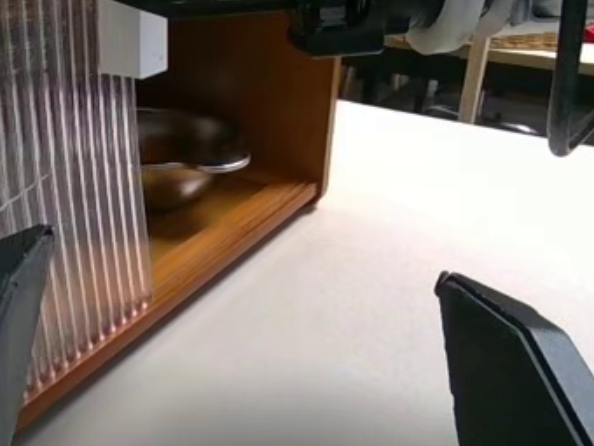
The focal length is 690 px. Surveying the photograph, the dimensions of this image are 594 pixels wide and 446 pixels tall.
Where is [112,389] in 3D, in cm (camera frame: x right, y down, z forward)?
(-8.3, 7.5, 30.3)

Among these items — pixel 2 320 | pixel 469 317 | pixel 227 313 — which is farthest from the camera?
pixel 227 313

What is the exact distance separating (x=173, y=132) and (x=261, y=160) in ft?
0.220

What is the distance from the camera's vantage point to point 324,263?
418 millimetres

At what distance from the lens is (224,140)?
449mm

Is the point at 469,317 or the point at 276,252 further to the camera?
the point at 276,252

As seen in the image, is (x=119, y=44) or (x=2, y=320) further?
(x=119, y=44)

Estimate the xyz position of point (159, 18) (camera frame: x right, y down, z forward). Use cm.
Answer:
(-5.0, -7.4, 24.5)

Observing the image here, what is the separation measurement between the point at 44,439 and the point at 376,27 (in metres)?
0.205

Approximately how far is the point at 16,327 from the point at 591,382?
0.068m

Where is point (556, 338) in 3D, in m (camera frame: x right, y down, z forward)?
(0.031, 0.014, 0.089)

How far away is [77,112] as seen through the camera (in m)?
0.245

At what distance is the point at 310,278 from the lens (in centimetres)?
40.1

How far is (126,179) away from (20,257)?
198 millimetres

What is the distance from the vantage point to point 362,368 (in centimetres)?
33.2

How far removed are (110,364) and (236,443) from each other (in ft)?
0.245

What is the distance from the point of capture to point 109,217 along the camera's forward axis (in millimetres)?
278

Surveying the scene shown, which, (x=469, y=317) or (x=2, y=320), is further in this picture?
(x=469, y=317)

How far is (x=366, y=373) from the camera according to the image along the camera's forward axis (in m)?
0.328

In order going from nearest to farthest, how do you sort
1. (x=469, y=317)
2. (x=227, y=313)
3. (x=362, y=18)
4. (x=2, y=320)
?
(x=2, y=320), (x=469, y=317), (x=362, y=18), (x=227, y=313)

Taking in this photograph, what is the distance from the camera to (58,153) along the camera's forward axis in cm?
24.2

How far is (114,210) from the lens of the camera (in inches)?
11.04

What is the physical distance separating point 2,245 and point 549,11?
220 mm
